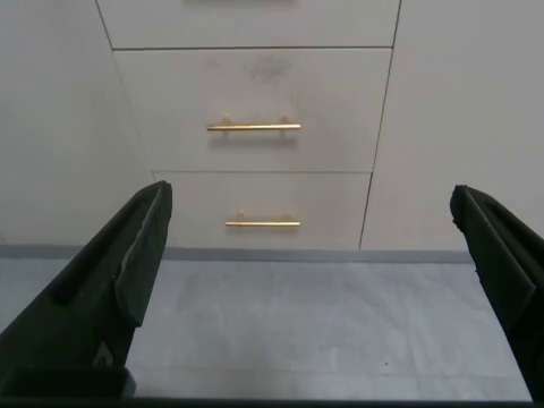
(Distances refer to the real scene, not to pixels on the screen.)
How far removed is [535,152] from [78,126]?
2.622 ft

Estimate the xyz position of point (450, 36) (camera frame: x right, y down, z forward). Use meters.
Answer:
(0.251, -0.235, 0.505)

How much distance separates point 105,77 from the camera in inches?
22.52

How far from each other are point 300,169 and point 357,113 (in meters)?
0.148

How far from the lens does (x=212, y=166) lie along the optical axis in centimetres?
68.5

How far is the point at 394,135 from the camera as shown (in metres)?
0.625

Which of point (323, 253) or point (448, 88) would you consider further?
point (323, 253)

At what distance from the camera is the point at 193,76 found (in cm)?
56.4

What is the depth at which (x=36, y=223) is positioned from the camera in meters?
0.821

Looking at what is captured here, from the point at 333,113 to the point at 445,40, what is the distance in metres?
0.191

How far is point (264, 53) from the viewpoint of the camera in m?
0.535

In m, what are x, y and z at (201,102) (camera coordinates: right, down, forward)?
(-0.112, -0.162, 0.595)

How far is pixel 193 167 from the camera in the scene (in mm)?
689

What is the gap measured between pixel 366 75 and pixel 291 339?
1.675 feet

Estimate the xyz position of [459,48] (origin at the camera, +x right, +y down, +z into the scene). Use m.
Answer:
(0.269, -0.224, 0.516)

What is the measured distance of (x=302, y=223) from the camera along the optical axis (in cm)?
79.1

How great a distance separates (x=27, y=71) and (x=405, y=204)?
69.3 cm

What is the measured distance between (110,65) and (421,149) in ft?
1.712

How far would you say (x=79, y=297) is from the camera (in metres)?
0.084

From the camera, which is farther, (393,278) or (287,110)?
(393,278)
